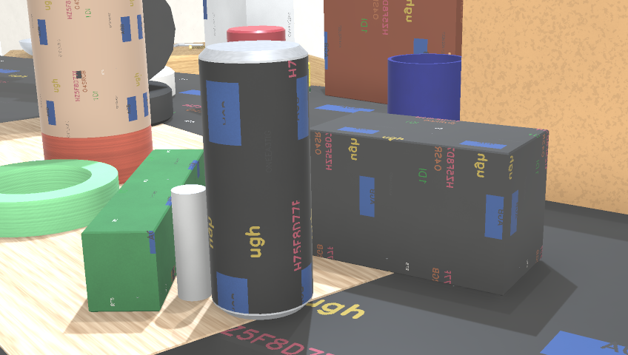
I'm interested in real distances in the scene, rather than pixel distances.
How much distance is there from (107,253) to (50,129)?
0.870ft

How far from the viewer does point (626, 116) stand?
1.820 ft

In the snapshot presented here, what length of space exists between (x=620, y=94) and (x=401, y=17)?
41.6 centimetres

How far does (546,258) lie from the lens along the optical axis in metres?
0.493

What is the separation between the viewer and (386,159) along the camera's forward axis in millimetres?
457

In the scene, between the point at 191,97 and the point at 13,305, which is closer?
the point at 13,305

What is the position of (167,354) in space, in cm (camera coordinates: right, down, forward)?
(-7.6, 9.2, 43.1)

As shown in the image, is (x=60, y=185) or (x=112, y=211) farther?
(x=60, y=185)

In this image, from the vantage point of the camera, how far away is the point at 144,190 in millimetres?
488

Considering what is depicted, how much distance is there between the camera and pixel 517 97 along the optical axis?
600 millimetres

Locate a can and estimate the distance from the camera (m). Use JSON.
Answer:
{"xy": [258, 176], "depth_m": 0.393}

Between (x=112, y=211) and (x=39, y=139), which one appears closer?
(x=112, y=211)

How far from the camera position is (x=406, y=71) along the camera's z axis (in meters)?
0.720

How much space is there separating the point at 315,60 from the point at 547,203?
171.0 cm

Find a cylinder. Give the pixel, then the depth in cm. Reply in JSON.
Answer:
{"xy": [191, 242], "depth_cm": 43.2}

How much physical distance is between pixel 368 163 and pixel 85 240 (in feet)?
0.515

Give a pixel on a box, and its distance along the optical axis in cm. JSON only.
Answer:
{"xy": [429, 197], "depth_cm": 44.9}

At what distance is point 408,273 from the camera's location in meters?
0.467

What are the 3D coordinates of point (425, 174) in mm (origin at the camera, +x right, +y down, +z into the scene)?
(60, -1, 447)

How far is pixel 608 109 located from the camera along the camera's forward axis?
0.561m
